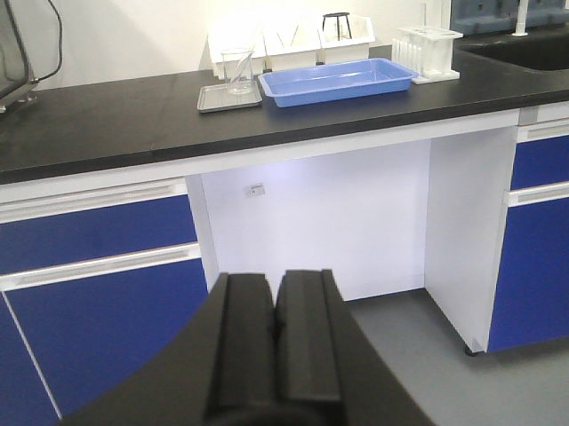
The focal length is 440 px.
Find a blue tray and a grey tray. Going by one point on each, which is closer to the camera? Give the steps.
Blue tray: at (396, 80), depth ≈ 90.9 cm
Grey tray: at (216, 98), depth ≈ 105.7 cm
Comparison: 90.9 < 105.7
Answer: blue tray
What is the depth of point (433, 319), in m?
1.367
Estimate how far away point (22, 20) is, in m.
1.310
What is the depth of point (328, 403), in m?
0.070
